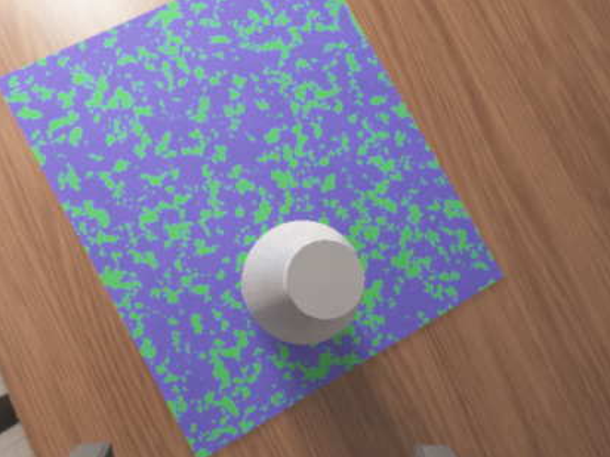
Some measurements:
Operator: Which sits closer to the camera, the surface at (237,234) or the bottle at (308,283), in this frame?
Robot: The bottle at (308,283), I think.
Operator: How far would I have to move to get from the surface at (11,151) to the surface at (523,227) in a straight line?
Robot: Close to 436 mm.
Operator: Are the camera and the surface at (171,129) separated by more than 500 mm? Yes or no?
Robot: no
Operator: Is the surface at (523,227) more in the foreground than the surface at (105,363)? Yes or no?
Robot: no
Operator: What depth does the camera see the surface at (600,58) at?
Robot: 423 mm from the camera.
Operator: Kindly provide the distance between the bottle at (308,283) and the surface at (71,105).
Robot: Looks like 291 mm.
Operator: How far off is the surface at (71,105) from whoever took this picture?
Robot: 341 mm from the camera.
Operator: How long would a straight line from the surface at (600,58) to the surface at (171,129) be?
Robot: Roughly 403 mm in a straight line.
